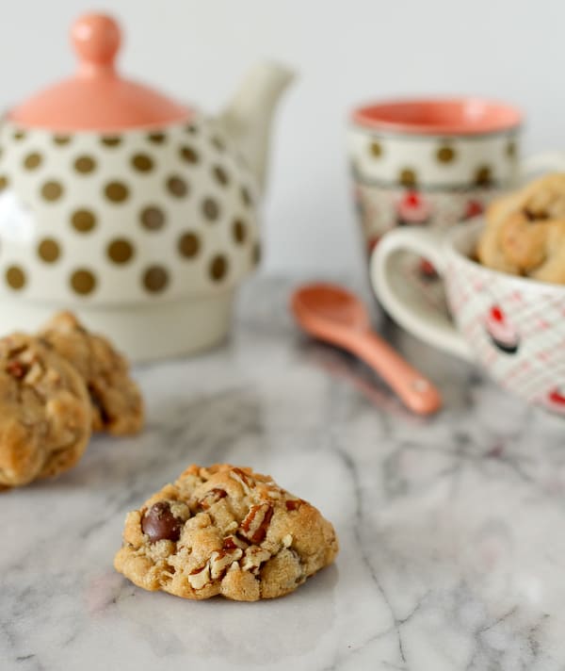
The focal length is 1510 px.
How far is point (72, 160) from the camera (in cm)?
56.8
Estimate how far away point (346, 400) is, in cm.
57.4
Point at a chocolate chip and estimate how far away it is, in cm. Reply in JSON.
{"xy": [161, 523], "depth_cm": 45.0}
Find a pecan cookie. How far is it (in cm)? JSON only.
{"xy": [225, 537], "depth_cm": 44.5}
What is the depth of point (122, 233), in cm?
56.5
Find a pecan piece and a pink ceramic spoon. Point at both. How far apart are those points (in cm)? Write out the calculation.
Pecan piece: pixel (257, 522), depth ≈ 44.8 cm
Pink ceramic spoon: pixel (361, 342), depth ≈ 60.6 cm
Offset in the image plane ≈ 6.5 cm
Depth offset = 60.6 - 44.8 = 15.8 cm
Distance = √(offset in the image plane² + depth offset²) = √(6.5² + 15.8²) = 17.1 cm
